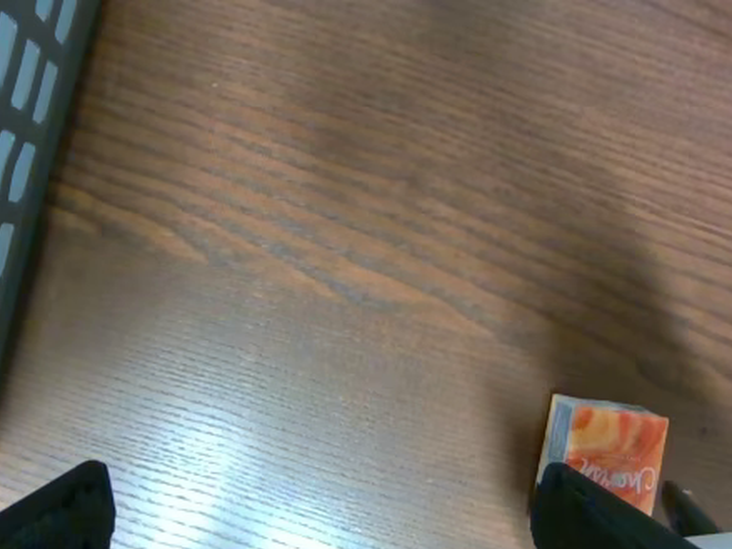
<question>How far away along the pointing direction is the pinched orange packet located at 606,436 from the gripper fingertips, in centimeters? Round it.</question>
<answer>14cm forward.</answer>
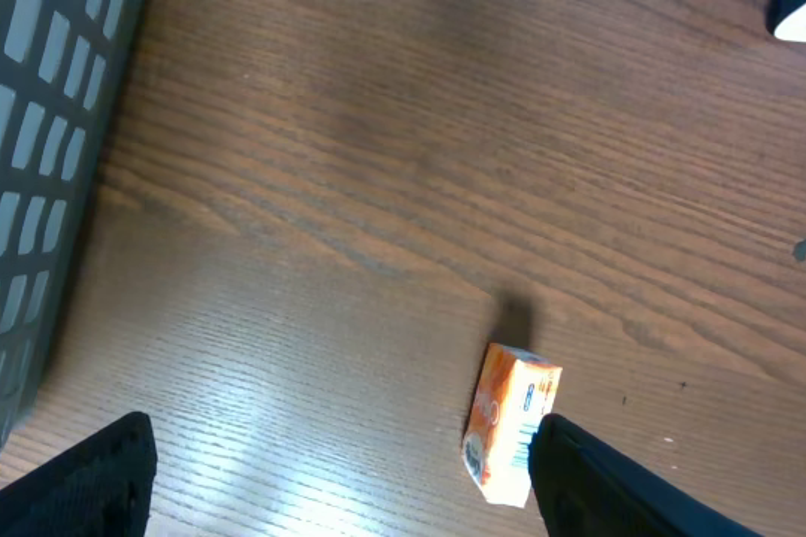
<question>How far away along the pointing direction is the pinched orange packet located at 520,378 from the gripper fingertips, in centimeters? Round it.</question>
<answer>12cm forward.</answer>
